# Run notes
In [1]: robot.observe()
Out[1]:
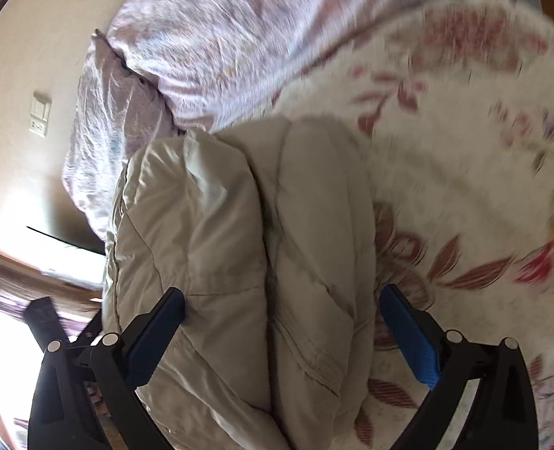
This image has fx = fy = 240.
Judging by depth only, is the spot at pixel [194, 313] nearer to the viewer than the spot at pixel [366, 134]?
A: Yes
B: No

A

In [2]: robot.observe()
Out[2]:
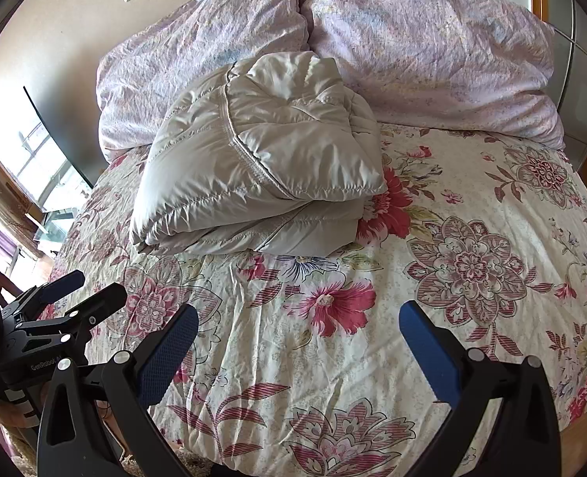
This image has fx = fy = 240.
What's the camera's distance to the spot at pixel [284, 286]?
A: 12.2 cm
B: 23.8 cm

B

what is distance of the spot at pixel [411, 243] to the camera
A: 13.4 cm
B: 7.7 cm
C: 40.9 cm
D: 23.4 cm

D

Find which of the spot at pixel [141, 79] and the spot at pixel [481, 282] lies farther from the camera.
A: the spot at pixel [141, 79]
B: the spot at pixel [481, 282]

A

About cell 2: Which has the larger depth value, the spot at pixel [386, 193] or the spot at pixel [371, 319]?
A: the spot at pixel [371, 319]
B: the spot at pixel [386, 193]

B

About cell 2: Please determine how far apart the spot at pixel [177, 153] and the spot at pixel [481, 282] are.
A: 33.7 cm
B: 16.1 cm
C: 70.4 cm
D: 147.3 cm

A

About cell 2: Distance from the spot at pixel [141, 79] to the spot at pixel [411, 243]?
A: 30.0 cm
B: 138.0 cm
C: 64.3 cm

C

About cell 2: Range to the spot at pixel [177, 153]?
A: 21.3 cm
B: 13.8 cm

A

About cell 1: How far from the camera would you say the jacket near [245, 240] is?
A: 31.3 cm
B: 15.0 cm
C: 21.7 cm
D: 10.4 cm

D

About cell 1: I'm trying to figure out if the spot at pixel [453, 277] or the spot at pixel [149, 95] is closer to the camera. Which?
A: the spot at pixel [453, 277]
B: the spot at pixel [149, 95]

A

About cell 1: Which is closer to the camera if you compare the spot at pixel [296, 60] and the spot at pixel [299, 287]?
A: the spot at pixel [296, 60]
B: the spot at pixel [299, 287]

B

